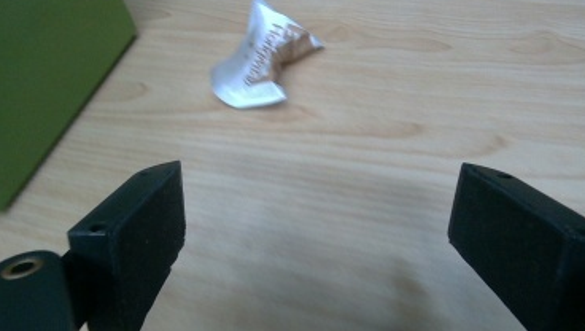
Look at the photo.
(1) Checking: how far is the surface at (504,204) from my camera right now? Use mm.
Solution: 77 mm
(2) How far are the surface at (558,137) and the surface at (355,198) from each other? Use mm.
Solution: 90 mm
(3) Guess how far the surface at (355,198) is from the lens. Use mm.
Solution: 134 mm
